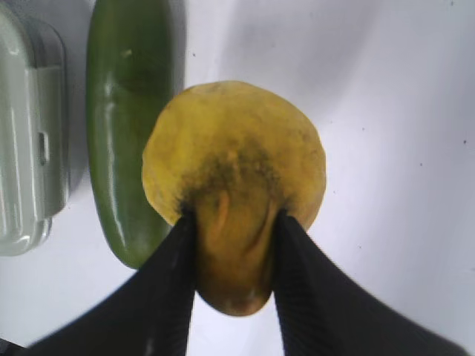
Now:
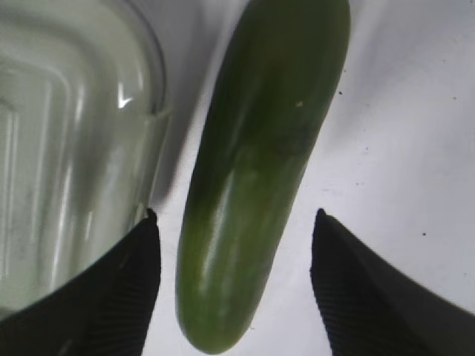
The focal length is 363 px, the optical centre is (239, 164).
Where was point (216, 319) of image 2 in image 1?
[122, 229]
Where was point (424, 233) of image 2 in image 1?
hidden
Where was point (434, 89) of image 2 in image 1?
[253, 47]
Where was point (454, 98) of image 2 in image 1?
[269, 51]
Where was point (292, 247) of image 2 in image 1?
hidden
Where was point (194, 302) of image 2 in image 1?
[105, 216]
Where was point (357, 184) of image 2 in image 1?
hidden
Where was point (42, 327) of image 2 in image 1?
on the gripper
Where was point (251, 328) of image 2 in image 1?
hidden
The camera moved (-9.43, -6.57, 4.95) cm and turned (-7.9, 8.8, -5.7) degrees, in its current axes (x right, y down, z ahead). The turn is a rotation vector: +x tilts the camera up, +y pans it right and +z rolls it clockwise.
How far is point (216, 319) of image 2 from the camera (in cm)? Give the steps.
In image 1: (122, 229)
Lens distortion: small
Corrected for the turn = (122, 229) rotated by (7.9, -8.8, 5.7) degrees = (55, 165)
Shift in x = 55 - 216 = -161 px
Pixels from centre = 55 - 239 = -184 px
Depth = (focal length × move right - pixels from centre × move ahead) / shift = (363 × (-9.43) - (-184) × 4.95) / (-161) = (-3423.09 - (-910.8)) / (-161) = -2512.29 / (-161) = 15.6 cm
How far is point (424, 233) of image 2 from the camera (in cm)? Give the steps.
In image 1: hidden, so can't triangulate
Depth ≈ 17.7 cm
